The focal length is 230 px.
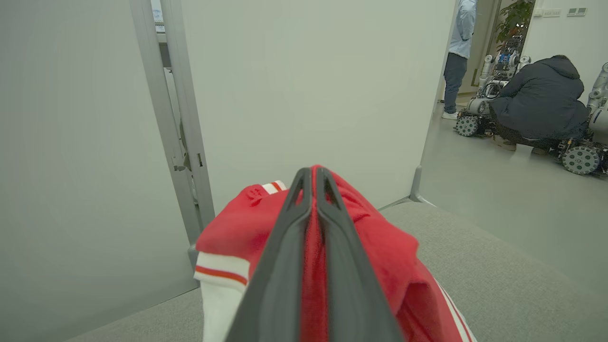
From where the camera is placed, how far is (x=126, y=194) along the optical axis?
1.678 feet

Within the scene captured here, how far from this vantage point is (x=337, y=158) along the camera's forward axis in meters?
0.813

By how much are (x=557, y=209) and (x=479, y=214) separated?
1.813 ft

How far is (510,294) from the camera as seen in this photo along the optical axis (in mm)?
360

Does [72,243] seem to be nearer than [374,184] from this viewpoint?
Yes

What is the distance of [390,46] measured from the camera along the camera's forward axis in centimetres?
76.2

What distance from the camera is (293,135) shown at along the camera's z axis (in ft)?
2.238

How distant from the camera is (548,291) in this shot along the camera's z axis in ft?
1.206

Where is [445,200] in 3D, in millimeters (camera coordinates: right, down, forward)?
(888, 231, 1433)

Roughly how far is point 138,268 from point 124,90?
45.0 centimetres

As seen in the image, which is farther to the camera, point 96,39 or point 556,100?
point 556,100

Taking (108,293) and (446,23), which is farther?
(446,23)

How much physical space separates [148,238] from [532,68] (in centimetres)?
294.5

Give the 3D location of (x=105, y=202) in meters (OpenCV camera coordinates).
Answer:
(-0.440, 0.085, 0.495)

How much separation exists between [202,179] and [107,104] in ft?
0.821

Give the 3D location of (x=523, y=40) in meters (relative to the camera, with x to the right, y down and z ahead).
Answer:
(3.490, -1.975, 3.488)

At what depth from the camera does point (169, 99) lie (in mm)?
492

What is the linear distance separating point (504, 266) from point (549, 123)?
2313mm

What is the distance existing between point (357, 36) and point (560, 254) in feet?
4.466

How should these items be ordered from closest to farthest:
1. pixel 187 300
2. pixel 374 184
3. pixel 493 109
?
pixel 187 300 < pixel 374 184 < pixel 493 109

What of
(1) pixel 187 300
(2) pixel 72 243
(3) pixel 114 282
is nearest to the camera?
(1) pixel 187 300

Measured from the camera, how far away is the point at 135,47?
1.410ft

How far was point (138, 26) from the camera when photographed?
0.421 m
